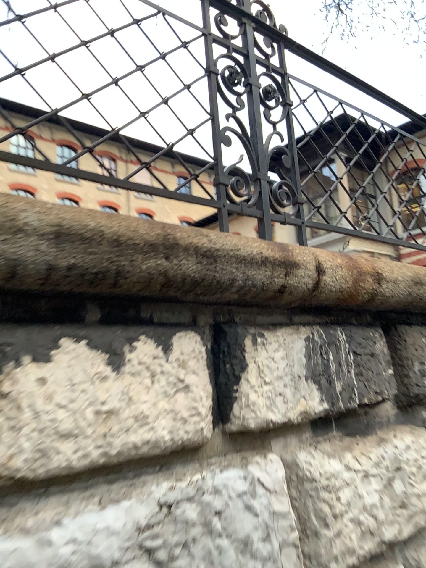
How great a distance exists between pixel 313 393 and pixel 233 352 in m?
0.34

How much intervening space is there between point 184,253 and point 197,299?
189mm

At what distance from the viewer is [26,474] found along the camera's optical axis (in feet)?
3.15

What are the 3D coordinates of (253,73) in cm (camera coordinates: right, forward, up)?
(16, 186, 80)

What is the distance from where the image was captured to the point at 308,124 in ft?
6.73

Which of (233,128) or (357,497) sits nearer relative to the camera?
(357,497)

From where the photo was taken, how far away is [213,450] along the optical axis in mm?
1351

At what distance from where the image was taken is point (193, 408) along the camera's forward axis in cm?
125

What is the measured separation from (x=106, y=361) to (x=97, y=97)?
2.56ft

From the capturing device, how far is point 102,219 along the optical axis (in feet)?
3.50

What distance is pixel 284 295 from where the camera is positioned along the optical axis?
1.48 m

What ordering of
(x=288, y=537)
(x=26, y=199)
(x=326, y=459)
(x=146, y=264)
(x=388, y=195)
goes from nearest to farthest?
(x=26, y=199) < (x=146, y=264) < (x=288, y=537) < (x=326, y=459) < (x=388, y=195)

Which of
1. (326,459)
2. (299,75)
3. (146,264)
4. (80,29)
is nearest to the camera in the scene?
(146,264)

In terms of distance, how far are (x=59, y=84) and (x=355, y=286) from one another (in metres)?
1.13

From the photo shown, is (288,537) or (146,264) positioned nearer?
(146,264)

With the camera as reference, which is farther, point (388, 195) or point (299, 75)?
point (388, 195)

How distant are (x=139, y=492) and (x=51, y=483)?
20 centimetres

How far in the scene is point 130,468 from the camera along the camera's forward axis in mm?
1190

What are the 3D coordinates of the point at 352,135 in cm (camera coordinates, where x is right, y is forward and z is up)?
(67, 226, 68)

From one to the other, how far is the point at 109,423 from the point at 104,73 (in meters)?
1.01

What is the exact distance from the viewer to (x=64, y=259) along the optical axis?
39.1 inches

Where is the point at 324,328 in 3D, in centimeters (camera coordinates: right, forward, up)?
(40, 170, -18)

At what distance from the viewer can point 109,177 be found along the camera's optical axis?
1.34 metres
